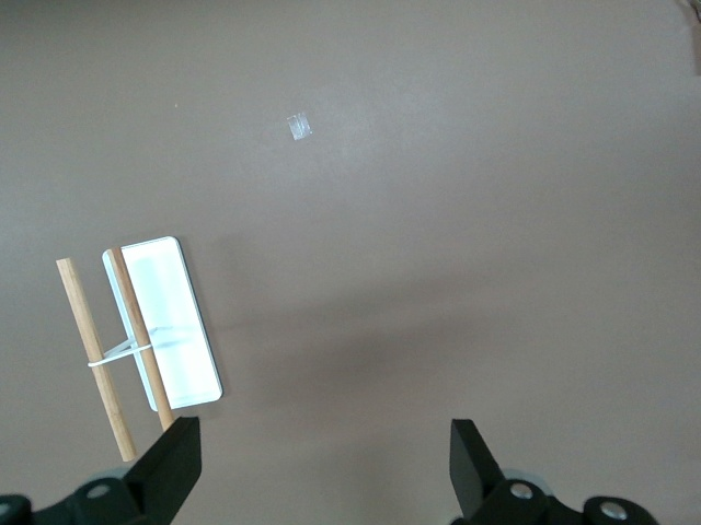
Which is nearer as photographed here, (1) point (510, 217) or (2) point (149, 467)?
(2) point (149, 467)

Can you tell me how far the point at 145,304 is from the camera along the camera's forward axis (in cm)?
58.7

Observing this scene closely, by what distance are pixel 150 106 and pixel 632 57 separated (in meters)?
0.61

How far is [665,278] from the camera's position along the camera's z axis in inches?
22.23

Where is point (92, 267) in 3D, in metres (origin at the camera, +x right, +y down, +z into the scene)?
(-0.362, 0.000, 0.584)

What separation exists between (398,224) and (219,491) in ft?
1.58

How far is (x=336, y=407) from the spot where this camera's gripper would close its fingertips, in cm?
46.6

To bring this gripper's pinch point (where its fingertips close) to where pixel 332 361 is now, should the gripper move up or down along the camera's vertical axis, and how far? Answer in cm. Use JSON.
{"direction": "down", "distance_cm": 7.1}

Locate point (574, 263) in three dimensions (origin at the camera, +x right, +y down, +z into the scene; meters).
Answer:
(0.295, -0.006, 0.565)

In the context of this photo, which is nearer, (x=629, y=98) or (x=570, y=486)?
(x=629, y=98)

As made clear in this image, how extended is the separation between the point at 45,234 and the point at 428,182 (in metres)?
0.53

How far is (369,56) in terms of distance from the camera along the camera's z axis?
0.53 m

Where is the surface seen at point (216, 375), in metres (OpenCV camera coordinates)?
(-0.196, 0.155, 0.602)

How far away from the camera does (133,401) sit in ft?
2.02

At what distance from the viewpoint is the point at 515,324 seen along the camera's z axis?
581 mm

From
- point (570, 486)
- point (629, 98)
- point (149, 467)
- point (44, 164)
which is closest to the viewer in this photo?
point (149, 467)

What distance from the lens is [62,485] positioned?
643mm

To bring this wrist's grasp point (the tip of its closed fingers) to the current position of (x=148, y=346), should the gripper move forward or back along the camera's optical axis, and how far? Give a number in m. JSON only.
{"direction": "forward", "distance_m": 0.327}

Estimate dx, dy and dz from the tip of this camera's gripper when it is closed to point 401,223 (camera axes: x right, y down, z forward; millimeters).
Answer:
(73, -120, 398)

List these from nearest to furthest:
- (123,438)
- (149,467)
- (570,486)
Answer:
1. (149,467)
2. (123,438)
3. (570,486)

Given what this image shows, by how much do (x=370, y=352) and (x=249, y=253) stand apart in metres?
0.22

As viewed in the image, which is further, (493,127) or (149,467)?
(493,127)

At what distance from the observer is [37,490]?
646 millimetres

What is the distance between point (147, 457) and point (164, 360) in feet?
1.74

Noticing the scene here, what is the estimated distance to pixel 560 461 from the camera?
61.2cm

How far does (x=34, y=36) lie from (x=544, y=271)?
2.386 ft

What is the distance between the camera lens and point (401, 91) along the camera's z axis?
53.5cm
